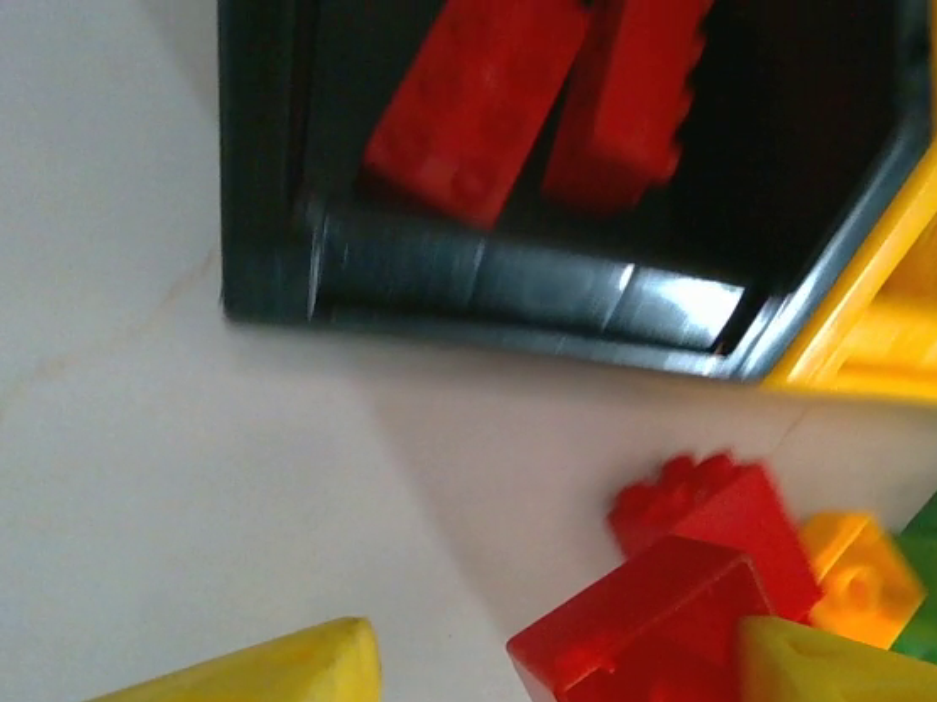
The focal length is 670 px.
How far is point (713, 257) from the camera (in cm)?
16.5
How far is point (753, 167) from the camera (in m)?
0.154
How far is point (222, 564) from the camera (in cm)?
14.1
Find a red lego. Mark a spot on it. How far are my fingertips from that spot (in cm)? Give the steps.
Where the fingertips would meet: pixel (552, 650), depth ≈ 9.4 cm
Red lego: pixel (463, 118), depth ≈ 14.7 cm
Forward = object depth − fingertip depth = 14.7 − 9.4 = 5.3 cm
Right of the fingertips ≈ -1.9 cm
Down from the fingertips ≈ -9.8 cm
Total distance = √(forward² + right² + down²) = √(5.3² + (-1.9)² + (-9.8)²) = 11.3 cm
